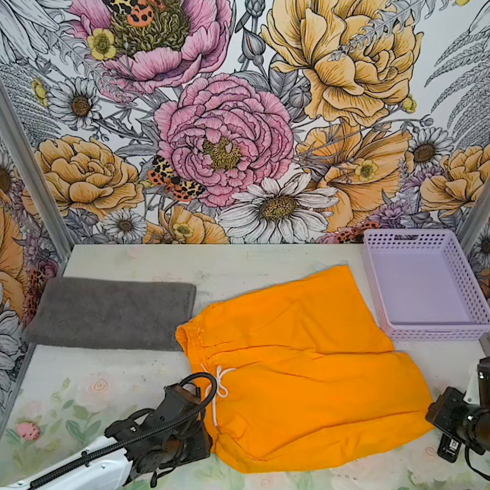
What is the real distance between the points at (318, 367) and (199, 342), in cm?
28.3
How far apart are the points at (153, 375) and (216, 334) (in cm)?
17.5
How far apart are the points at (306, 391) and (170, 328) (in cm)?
35.9
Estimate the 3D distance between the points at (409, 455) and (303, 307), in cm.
41.6
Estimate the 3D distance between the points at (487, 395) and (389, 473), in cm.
35.0
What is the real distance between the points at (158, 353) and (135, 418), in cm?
33.5
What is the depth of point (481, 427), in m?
0.59
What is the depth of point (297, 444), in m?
0.84
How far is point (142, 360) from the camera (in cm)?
99.6
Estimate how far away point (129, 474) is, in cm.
59.0
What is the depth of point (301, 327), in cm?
103.2
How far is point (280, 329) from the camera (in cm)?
103.0
